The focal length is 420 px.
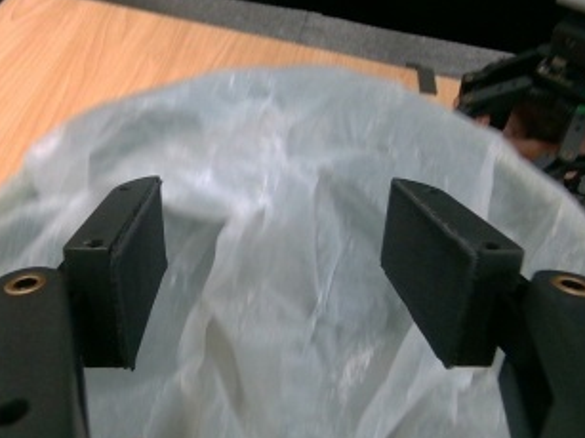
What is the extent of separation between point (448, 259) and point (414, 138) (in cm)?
8.8

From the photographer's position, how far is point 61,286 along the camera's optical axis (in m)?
0.069

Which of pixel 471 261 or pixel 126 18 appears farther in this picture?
pixel 126 18

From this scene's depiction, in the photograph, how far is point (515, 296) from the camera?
0.263 feet

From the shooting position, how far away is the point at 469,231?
86mm

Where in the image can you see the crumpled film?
(277, 307)

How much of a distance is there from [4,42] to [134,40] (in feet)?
0.472

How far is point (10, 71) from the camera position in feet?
1.357

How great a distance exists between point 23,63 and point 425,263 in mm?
492

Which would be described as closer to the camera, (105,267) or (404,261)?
(105,267)

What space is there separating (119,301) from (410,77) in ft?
1.584

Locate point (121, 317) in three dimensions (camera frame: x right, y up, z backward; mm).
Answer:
(-33, -19, -75)

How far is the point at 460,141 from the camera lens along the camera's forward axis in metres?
0.164

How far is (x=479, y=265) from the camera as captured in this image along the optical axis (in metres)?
0.079

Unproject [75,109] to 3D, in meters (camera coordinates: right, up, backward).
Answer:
(-0.220, 0.111, -0.399)

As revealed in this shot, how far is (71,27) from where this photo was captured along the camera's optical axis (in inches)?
18.20

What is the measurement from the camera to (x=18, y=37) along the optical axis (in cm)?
44.2
